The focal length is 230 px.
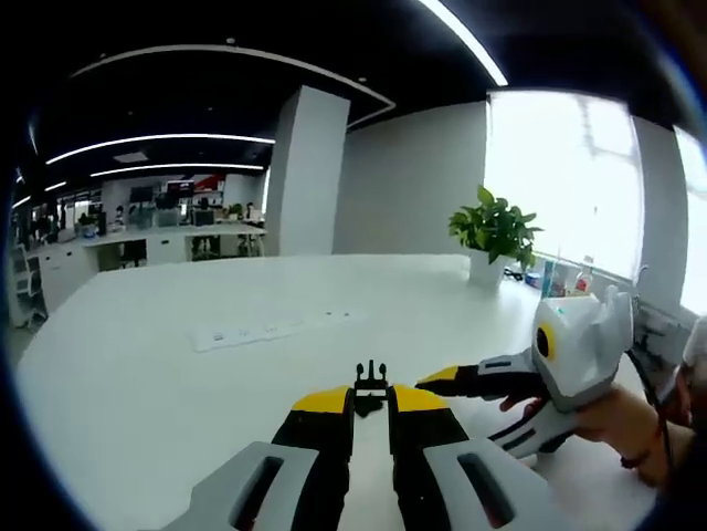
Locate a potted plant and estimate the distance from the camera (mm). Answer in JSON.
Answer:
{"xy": [495, 238], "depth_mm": 714}

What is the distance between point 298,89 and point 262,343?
10.407 feet

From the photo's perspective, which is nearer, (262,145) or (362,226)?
(362,226)

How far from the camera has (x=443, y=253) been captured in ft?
8.480

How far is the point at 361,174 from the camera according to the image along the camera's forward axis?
3565 millimetres

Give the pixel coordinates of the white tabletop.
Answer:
(166, 343)

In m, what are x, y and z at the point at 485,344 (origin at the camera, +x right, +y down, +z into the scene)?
(0.216, 0.119, 0.365)

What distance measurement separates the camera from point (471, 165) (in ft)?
7.184

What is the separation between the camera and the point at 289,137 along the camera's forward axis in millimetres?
2213

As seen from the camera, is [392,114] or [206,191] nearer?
[392,114]

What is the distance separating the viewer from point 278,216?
2.312 m

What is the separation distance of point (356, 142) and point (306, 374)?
4.200 m

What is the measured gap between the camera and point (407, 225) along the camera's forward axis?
2.965 metres

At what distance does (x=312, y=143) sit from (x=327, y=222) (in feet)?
3.255

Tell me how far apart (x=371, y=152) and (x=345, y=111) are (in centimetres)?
93.0

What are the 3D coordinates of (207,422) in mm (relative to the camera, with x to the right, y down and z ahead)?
(-139, 127, 142)

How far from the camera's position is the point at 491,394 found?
0.177 meters

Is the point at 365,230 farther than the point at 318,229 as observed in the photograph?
Yes

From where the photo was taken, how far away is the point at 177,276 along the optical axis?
0.471 m
